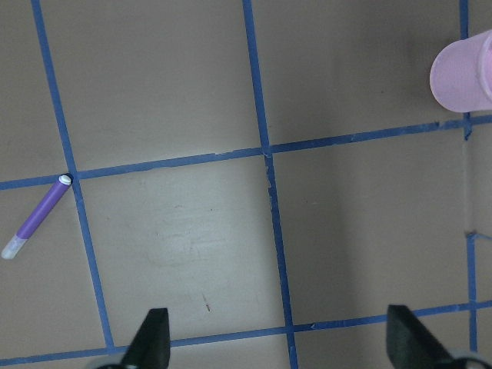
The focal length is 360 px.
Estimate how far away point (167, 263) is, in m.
0.458
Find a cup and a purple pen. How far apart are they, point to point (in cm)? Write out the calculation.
Cup: pixel (465, 74), depth ~ 34.6 cm
Purple pen: pixel (38, 218), depth ~ 43.8 cm
Difference across the image ~ 49.2 cm
Depth difference = 43.8 - 34.6 = 9.2 cm
Distance = sqrt(difference across the image**2 + depth difference**2) = sqrt(49.2**2 + 9.2**2) = 50.1 cm
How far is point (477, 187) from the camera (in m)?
0.437
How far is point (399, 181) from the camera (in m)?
0.437
